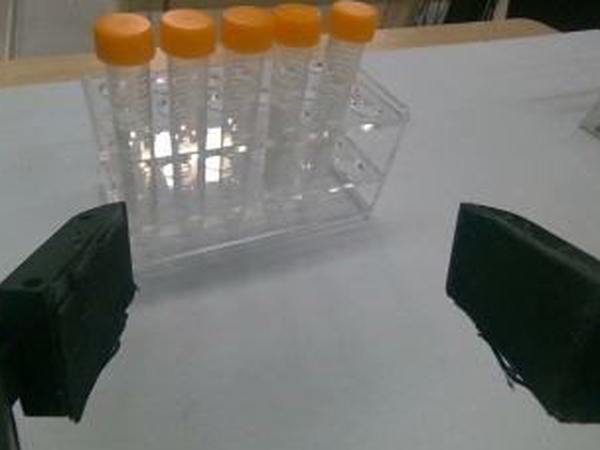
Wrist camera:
[INFO] the orange cap seen at (123, 30) width, estimated: 2.0 cm
[INFO] measured depth of the orange cap seen at (123, 30): 14.6 cm
